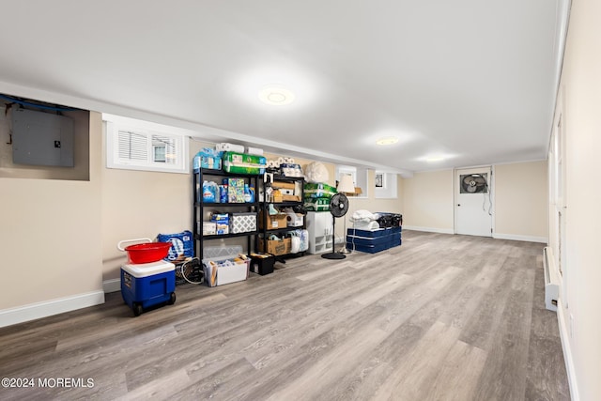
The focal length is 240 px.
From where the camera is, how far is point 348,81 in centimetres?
214

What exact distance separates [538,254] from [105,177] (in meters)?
7.56

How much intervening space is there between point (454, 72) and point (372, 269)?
2765 mm

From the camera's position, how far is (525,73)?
203cm

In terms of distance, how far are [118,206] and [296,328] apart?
267 centimetres

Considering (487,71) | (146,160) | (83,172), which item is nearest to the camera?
(487,71)

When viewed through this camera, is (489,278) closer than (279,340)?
No

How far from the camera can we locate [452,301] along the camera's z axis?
2541mm

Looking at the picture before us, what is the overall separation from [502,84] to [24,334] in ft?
15.6

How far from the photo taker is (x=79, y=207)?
2.45 m

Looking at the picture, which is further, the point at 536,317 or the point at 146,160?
the point at 146,160

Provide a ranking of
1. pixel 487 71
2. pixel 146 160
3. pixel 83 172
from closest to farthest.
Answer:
1. pixel 487 71
2. pixel 83 172
3. pixel 146 160

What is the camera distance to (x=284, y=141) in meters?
4.13

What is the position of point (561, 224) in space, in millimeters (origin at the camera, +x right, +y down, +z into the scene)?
(2605, 244, 2350)

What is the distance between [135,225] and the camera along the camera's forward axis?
3104mm

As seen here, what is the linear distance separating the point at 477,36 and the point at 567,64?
684 millimetres

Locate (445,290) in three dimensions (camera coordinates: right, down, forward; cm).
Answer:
(176, 109, 285)

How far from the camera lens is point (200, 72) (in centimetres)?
200

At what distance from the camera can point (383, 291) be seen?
2824 mm

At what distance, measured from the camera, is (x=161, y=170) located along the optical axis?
331 centimetres

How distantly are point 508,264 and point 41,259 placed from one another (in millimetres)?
6305

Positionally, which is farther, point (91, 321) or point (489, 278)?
point (489, 278)

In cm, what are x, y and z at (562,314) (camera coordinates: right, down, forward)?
(217, 94, 194)
